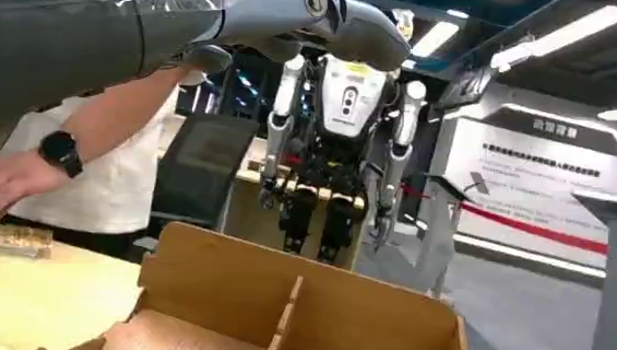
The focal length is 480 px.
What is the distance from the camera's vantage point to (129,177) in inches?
29.62

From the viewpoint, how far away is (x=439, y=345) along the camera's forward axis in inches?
12.34

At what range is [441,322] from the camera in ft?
1.024

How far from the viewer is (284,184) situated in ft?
7.506

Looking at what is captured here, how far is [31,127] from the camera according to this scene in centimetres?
68.0

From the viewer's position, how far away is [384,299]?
0.312 m
